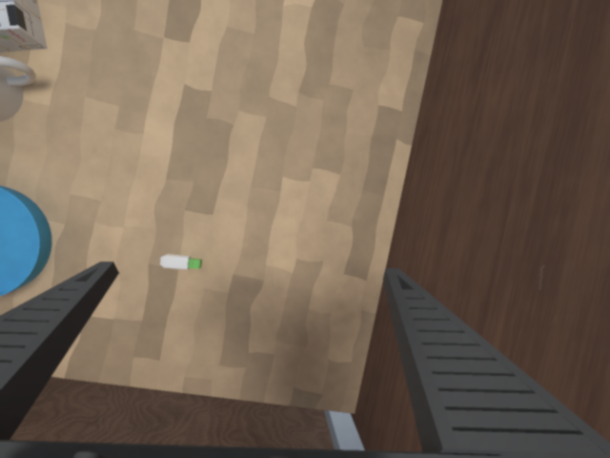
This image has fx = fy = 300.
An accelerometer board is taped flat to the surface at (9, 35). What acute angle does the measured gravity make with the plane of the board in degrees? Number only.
0
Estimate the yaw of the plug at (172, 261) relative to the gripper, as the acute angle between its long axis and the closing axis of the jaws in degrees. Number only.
5
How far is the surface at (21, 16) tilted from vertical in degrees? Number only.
1
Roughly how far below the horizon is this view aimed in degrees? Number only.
83
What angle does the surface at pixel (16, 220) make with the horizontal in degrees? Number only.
0
